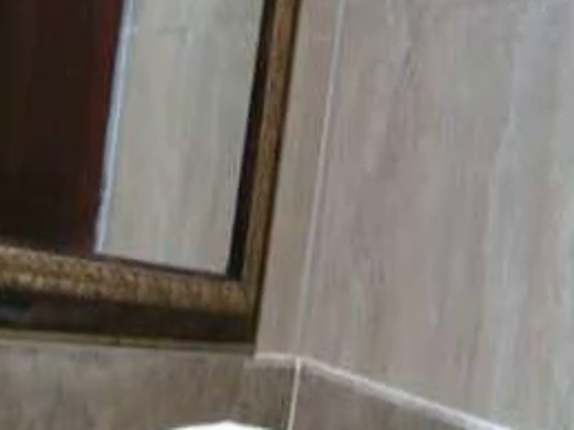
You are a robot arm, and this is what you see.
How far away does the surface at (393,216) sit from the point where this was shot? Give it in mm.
~745 mm
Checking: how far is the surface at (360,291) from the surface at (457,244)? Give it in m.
~0.102 m
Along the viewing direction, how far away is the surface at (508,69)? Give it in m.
~0.701 m
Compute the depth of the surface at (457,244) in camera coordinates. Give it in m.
~0.705 m
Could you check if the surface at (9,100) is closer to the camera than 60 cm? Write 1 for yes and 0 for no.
0
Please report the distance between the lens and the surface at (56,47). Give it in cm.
~118.5 cm
